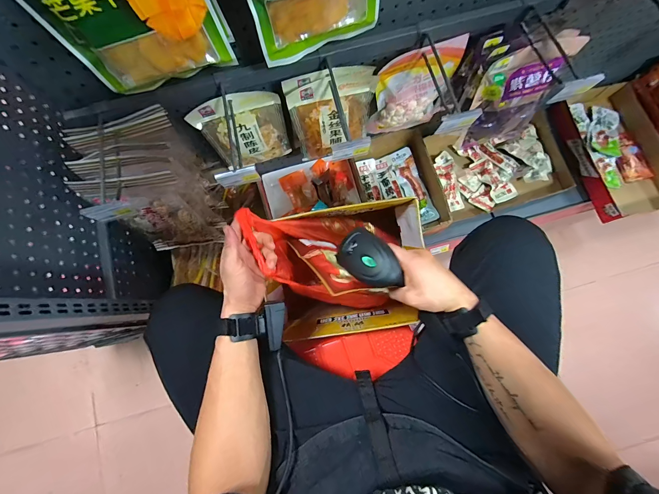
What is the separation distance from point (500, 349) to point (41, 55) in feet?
2.431

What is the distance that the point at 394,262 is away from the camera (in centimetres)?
38.0

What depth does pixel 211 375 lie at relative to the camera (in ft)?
1.226

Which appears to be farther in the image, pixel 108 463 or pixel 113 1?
pixel 108 463

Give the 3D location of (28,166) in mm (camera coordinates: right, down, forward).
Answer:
(-528, -141, 513)

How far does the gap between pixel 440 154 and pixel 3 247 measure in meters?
1.014

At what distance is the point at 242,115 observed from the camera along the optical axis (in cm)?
56.2

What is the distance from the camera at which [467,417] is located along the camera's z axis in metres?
0.387

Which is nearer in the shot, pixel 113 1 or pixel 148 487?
pixel 113 1

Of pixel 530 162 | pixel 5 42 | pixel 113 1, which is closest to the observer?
pixel 113 1

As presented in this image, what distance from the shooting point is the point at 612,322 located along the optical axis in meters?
1.131

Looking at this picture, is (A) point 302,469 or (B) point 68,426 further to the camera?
(B) point 68,426

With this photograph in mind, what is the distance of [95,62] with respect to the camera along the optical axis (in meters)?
0.352

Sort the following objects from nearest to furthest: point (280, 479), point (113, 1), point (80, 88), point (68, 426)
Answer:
point (113, 1) → point (280, 479) → point (80, 88) → point (68, 426)

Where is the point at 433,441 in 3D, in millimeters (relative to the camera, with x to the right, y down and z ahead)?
(132, 247, 371)

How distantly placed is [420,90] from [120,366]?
1.217 m

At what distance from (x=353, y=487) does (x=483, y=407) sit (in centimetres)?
19.3

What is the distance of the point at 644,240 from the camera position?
3.220 feet

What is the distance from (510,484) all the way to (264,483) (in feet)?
0.959

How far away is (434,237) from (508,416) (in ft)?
2.012

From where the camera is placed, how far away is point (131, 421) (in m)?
0.976

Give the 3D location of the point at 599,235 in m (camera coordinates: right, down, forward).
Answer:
(0.963, -0.042, 1.041)

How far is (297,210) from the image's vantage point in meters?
0.859
